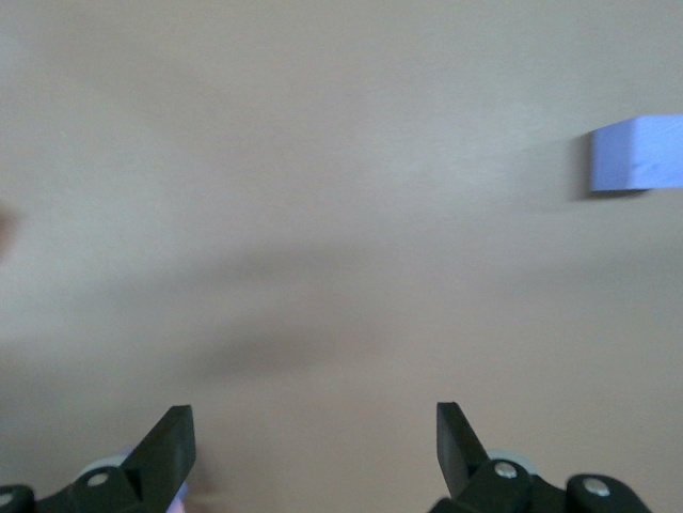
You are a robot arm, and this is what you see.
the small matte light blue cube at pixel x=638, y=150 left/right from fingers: right: 0.258 metres
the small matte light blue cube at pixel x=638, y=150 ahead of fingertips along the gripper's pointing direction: 0.190 metres
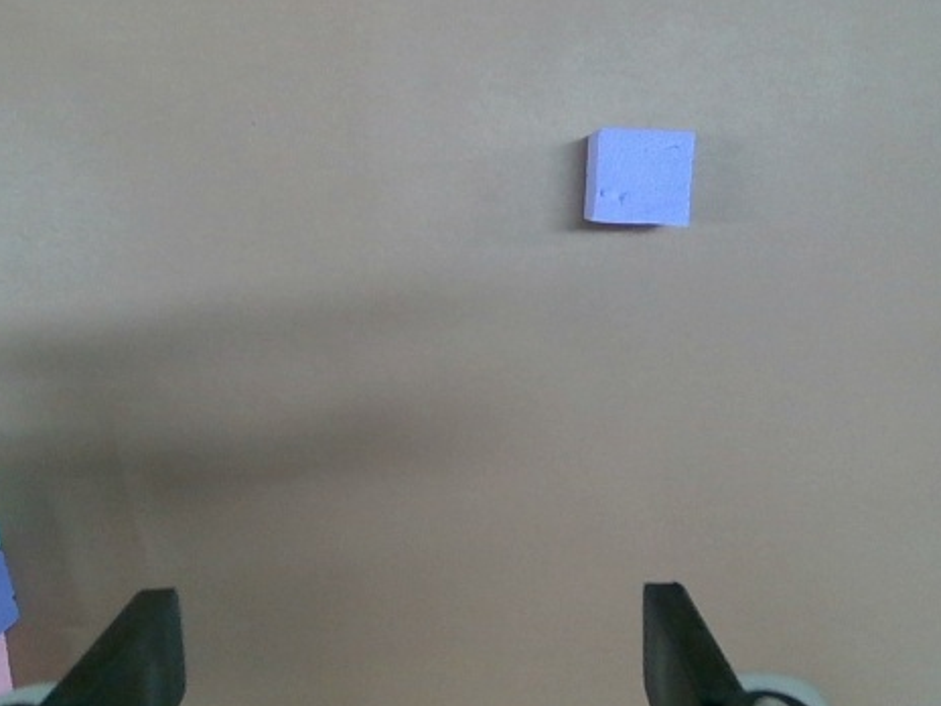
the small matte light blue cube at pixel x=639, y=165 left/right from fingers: right: 0.123 metres
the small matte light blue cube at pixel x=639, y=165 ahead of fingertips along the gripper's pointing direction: 0.344 metres
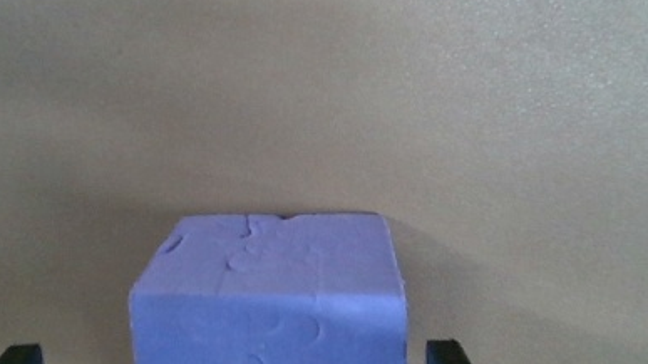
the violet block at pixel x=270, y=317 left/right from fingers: right: 0.008 metres
